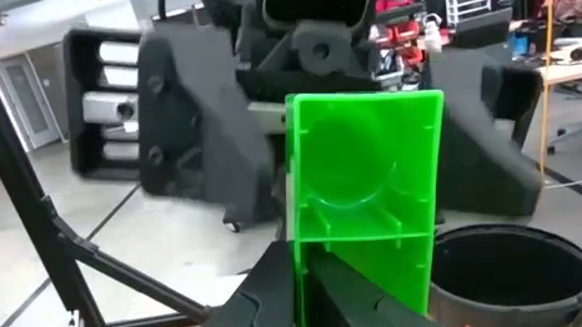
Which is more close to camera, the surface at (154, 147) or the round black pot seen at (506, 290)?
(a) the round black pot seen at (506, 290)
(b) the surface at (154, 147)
b
